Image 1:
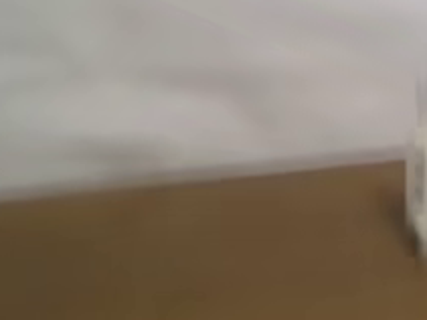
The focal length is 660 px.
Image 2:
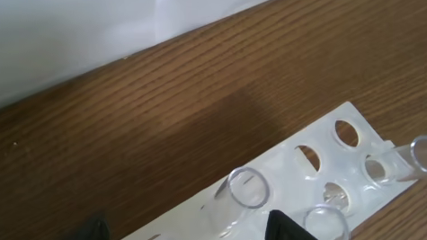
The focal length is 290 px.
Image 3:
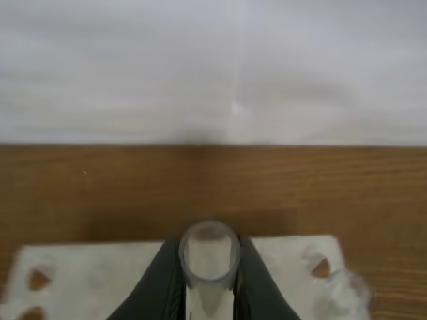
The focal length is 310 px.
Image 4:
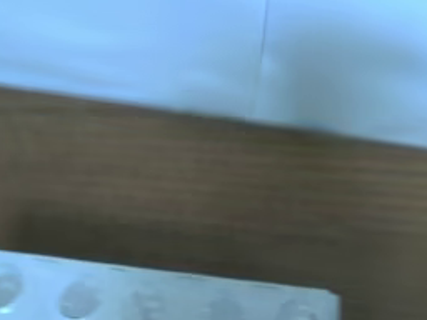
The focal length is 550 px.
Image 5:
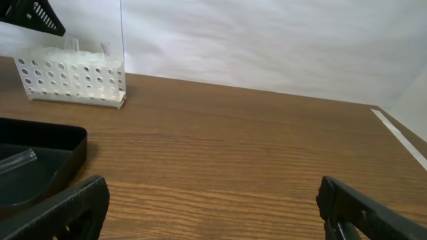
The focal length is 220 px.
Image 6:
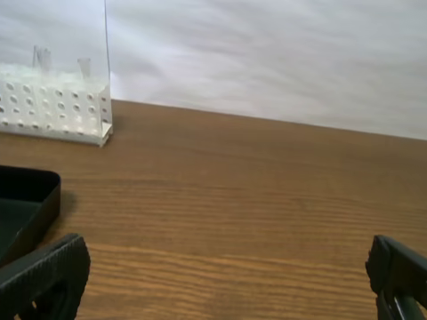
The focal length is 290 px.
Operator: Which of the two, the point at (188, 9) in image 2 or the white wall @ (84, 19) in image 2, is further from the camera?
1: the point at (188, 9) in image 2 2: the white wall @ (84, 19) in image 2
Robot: 1
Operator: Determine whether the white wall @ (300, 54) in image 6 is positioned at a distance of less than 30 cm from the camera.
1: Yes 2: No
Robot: 2
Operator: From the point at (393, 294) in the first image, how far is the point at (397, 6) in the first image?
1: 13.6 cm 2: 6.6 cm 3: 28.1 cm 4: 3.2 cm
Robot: 3
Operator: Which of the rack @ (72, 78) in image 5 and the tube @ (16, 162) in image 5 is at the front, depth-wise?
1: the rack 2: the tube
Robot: 2
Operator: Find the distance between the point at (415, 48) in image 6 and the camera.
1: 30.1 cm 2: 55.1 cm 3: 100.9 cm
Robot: 2
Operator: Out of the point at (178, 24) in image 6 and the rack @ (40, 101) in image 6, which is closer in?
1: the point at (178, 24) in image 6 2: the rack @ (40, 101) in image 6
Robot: 2
